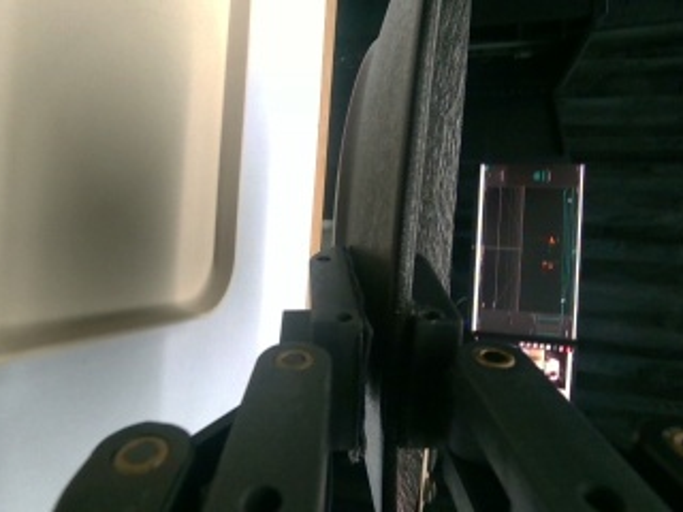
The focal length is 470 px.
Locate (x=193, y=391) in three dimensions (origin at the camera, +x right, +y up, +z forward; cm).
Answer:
(-9.1, -8.4, 28.2)

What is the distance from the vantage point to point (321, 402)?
62 mm

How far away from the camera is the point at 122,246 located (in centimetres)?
20.7

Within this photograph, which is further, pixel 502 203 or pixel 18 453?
pixel 502 203

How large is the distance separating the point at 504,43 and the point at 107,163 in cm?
204.7

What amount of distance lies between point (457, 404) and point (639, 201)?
2.247 metres

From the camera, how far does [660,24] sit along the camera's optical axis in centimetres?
193.2

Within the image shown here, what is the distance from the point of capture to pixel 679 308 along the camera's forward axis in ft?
6.302

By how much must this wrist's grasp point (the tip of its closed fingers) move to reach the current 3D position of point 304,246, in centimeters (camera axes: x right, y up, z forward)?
(-4.2, 1.6, 34.9)

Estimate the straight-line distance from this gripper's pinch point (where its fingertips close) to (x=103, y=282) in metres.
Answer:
0.137

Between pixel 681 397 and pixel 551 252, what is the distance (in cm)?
89.9

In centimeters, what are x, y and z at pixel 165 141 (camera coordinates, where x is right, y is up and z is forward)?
(-9.0, 5.8, 23.2)

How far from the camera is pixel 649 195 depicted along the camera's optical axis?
194.2cm

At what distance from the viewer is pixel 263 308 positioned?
0.375m

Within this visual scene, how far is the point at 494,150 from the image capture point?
5.638 feet

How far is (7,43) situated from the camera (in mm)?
148

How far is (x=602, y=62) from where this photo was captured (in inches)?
77.77

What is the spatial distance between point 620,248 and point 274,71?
2.008 m

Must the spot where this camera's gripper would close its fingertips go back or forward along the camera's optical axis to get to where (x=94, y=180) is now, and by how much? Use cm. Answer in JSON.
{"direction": "forward", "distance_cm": 7.6}

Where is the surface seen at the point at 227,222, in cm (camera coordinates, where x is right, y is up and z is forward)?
(-7.1, 2.0, 28.6)

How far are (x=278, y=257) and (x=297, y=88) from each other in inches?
6.07

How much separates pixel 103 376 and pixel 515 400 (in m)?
0.200

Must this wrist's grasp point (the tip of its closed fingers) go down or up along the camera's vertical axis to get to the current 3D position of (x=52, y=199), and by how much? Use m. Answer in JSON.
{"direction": "up", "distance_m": 0.028}

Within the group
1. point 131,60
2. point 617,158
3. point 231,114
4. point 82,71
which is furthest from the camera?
point 617,158

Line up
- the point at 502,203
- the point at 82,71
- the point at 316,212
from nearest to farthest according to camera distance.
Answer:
the point at 82,71, the point at 316,212, the point at 502,203

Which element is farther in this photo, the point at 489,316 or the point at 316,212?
the point at 489,316

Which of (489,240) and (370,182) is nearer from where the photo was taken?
(370,182)
